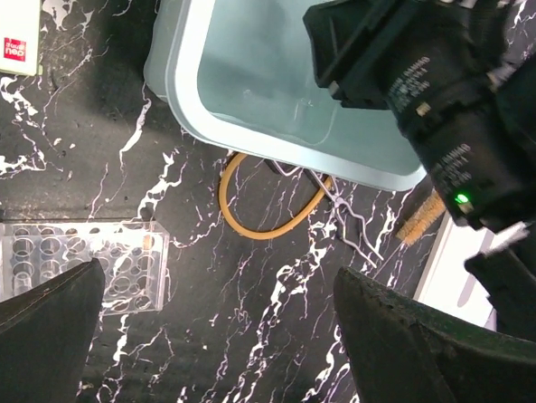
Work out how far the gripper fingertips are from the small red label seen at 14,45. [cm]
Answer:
20.5 cm
